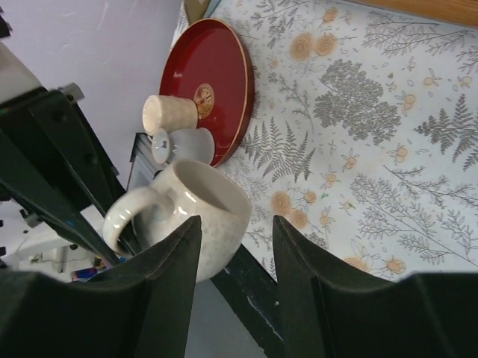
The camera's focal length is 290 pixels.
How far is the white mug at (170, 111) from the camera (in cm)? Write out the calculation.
True size ≈ 11.3 cm
Opposite edges: (142, 117), (197, 107)
Apparent size = √((197 - 142)² + (117 - 107)²) = 56 px
Depth = focal length · true size / apparent size = 290 · 11.3 / 56 = 58.5 cm
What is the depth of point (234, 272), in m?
0.553
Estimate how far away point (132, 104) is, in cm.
76.9
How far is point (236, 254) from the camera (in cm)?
54.9
